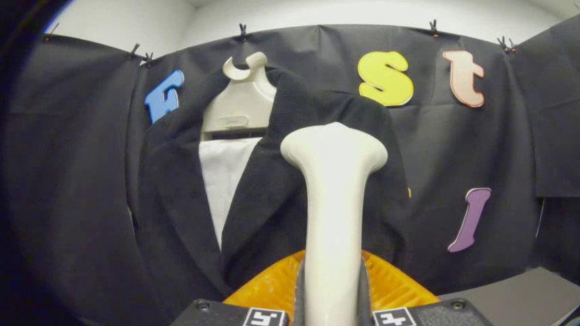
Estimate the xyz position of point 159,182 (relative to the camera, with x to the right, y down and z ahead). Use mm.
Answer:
(-188, 30, 271)

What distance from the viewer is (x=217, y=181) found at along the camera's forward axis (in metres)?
0.269

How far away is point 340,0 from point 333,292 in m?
1.213

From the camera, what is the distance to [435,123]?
61.7 centimetres

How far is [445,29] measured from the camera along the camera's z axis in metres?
0.612

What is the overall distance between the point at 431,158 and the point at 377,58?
457mm

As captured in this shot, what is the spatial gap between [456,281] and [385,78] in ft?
3.352

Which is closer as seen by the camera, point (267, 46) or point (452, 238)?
point (452, 238)

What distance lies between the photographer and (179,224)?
0.837ft

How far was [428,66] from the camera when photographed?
62.8cm

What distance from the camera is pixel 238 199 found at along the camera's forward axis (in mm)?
245

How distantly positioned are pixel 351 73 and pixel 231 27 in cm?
77.5

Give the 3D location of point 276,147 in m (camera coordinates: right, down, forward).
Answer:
(-0.015, -0.020, 0.248)

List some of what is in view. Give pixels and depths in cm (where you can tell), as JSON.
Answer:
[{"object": "desk", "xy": [521, 305]}, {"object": "white shirt", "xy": [226, 177], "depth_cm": 26.6}, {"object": "steamer", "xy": [334, 216], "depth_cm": 11.9}, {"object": "dark jacket", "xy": [177, 208], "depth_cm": 26.1}, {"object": "hanger", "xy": [240, 101]}]

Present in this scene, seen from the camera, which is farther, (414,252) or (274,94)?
(414,252)

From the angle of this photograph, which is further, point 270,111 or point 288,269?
point 270,111

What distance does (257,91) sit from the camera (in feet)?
0.951

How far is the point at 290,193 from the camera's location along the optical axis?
23.9 cm
